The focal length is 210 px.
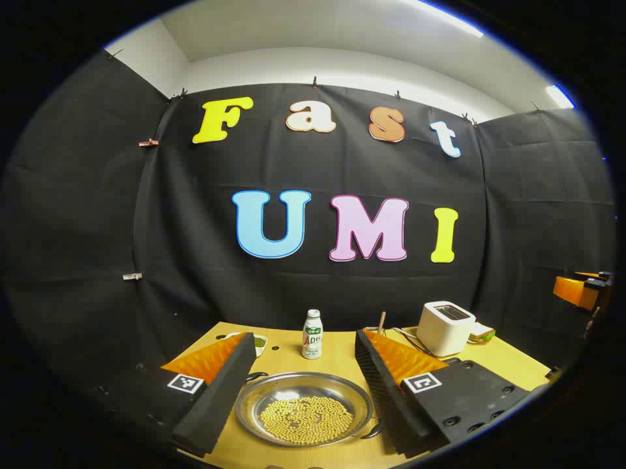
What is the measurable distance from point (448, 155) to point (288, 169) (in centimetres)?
96.2

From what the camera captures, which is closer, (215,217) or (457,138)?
(215,217)

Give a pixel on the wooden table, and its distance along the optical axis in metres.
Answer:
[342,354], 0.604 metres

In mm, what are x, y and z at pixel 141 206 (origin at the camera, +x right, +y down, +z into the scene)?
(-837, -162, 764)

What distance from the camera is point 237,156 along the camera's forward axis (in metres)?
0.86

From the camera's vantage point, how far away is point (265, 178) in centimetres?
87.7

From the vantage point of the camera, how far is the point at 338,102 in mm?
935

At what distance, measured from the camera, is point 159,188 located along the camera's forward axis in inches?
31.90

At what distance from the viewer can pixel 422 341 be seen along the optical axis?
0.60 meters

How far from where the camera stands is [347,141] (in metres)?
0.92

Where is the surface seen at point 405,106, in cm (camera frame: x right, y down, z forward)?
(59.1, -91.1, 98.0)

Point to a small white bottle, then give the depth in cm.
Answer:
[312,335], 57.3 cm

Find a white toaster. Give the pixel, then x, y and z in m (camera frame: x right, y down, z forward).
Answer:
(445, 326), at (0.416, 0.320, 0.493)

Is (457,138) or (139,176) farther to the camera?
(457,138)

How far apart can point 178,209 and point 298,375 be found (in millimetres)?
892

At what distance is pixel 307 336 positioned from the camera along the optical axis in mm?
576

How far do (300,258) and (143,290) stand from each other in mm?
806

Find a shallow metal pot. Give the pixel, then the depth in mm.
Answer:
(276, 392), 356 mm

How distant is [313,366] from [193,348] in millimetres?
414

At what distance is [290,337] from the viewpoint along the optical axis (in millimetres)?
721

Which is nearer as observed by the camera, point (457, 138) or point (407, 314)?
point (407, 314)
